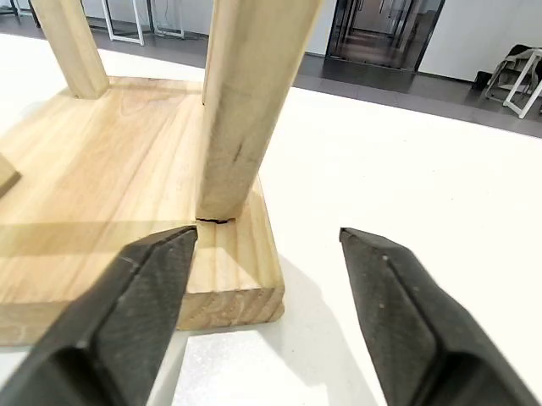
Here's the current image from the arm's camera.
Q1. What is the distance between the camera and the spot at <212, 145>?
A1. 3.6 in

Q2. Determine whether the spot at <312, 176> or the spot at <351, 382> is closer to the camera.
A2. the spot at <351, 382>

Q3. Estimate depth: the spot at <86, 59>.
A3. 8.2 in

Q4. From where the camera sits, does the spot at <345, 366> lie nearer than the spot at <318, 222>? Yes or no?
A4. yes

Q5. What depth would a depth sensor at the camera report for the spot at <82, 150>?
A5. 6.6 in

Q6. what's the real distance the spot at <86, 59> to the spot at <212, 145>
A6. 8.0 in

